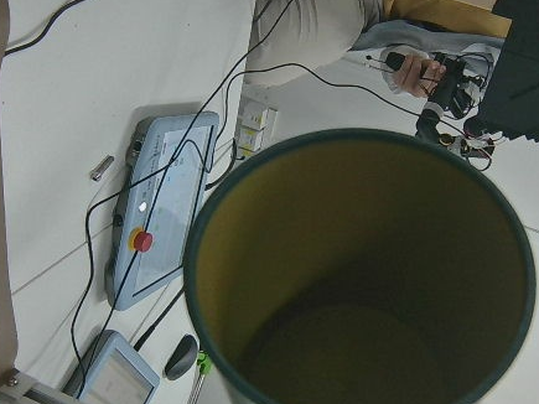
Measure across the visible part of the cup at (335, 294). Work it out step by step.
True size ≈ 7.0 cm
Edge pixels: (207, 199), (477, 400)
Size in the image = √((477 - 207)² + (400 - 199)²) = 337 px
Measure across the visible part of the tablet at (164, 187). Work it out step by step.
True size ≈ 31.0 cm
Edge pixels: (123, 310), (189, 114)
Size in the image = √((189 - 123)² + (310 - 114)²) = 207 px
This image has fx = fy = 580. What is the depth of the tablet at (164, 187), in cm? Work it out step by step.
Distance = focal length × true size / size in the image = 580 × 31.0 / 207 = 86.9 cm
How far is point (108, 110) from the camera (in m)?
0.709
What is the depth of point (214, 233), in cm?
13.3
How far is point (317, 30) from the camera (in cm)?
118.9
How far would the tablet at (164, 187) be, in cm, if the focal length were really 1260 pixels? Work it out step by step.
Distance = focal length × true size / size in the image = 1260 × 31.0 / 207 = 188.7 cm
